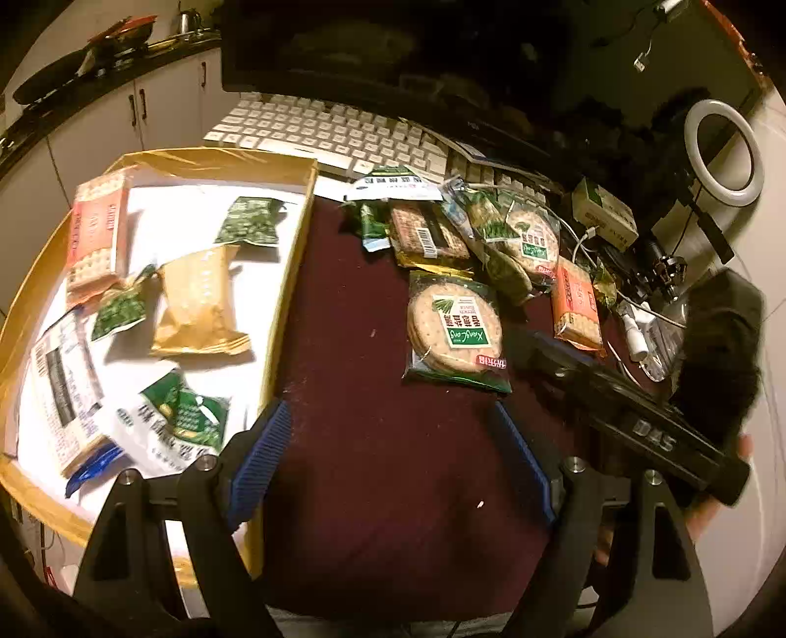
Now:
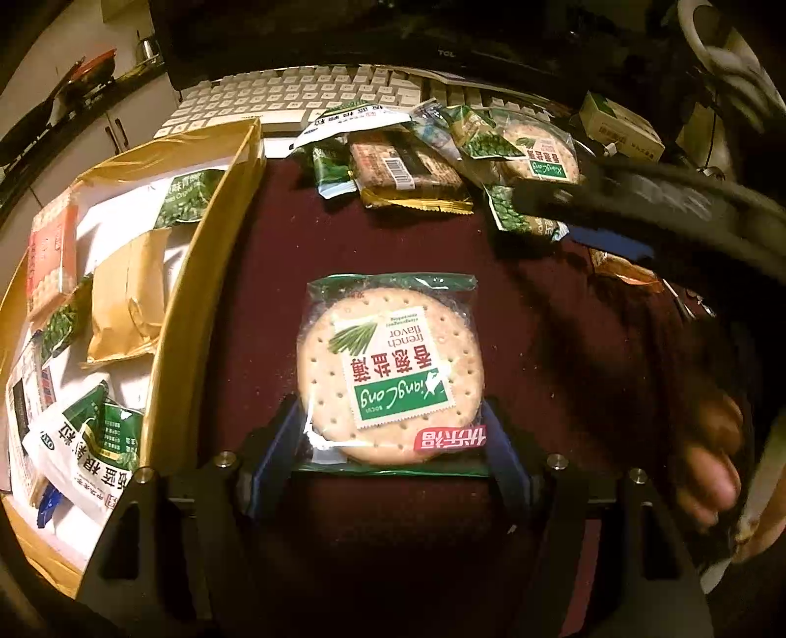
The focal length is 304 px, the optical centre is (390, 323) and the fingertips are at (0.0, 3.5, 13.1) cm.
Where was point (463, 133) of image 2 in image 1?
[478, 216]
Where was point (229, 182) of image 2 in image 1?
[302, 220]
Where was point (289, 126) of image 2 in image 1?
[336, 170]
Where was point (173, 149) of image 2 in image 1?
[231, 162]
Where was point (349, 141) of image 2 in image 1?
[391, 204]
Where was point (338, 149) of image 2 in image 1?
[379, 207]
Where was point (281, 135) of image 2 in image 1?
[329, 175]
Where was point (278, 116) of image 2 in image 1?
[328, 157]
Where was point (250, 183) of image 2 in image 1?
[308, 220]
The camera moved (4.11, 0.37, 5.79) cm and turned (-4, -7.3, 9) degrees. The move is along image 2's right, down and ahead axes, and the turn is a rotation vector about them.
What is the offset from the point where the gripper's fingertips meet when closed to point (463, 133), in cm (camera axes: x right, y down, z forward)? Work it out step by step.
Match in image 1: (478, 216)
Lens distortion: too large to triangulate
Depth ≈ 16.5 cm
Right of the camera ≈ 4.8 cm
Down from the camera ≈ -12.4 cm
Offset = (right, down, depth) - fingertips = (4.8, -12.4, 16.5) - (0.0, 3.5, 13.1) = (4.8, -15.9, 3.4) cm
Between the fingers? no
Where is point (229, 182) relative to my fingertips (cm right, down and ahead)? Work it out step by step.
Match in image 1: (302, 220)
Lens distortion: too large to triangulate
Depth ≈ 13.3 cm
Right of the camera ≈ -8.6 cm
Down from the camera ≈ -7.6 cm
Offset = (right, down, depth) - fingertips = (-8.6, -7.6, 13.3) - (0.0, 3.5, 13.1) = (-8.6, -11.1, 0.2) cm
Between the fingers? no
